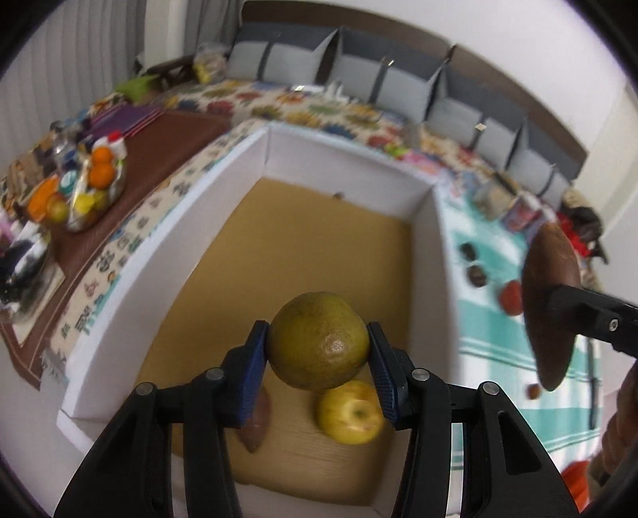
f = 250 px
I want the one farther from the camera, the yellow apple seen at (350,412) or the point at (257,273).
It's the point at (257,273).
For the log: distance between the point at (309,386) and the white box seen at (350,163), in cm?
I'd say 35.4 centimeters.
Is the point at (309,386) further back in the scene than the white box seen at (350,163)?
no
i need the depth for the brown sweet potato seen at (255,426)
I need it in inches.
About 7.2 inches.
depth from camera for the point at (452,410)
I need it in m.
Roughly 0.062 meters from the viewpoint.
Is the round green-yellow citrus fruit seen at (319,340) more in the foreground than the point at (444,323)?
yes
